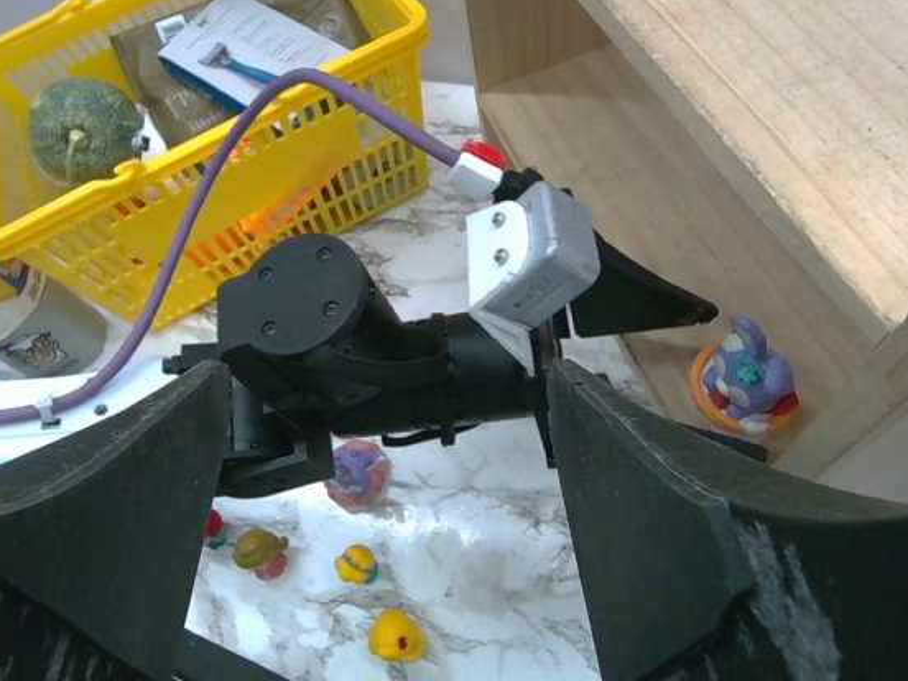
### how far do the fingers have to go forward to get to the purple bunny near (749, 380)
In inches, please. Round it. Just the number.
3

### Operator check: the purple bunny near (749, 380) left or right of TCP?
right

